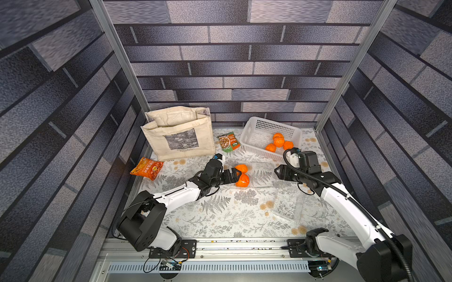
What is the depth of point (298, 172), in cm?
59.0
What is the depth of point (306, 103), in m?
1.132
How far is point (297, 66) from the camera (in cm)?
94.2
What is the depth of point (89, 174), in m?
0.679
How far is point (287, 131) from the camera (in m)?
1.125
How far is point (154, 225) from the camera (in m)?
0.439
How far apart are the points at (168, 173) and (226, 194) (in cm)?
36.8
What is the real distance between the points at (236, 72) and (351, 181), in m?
0.884
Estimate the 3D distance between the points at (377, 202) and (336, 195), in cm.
45.7
